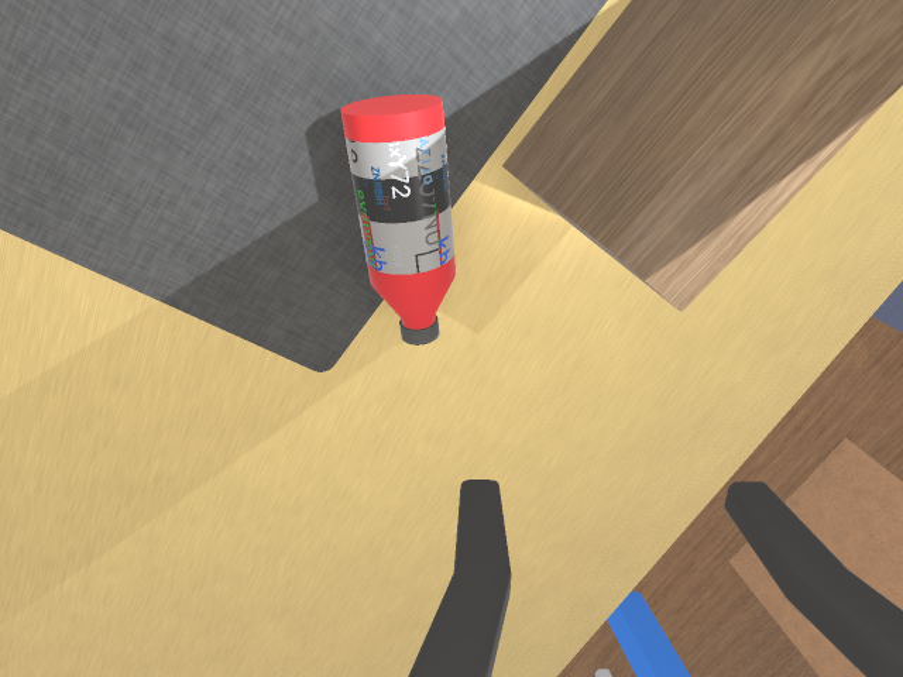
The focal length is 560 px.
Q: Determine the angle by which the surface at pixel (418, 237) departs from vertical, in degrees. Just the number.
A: 87
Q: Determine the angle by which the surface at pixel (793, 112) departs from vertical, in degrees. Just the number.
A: 90
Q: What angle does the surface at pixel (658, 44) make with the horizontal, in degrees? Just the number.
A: 90
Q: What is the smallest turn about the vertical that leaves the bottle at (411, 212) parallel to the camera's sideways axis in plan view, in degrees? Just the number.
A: 86
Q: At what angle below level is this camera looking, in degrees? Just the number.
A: 55
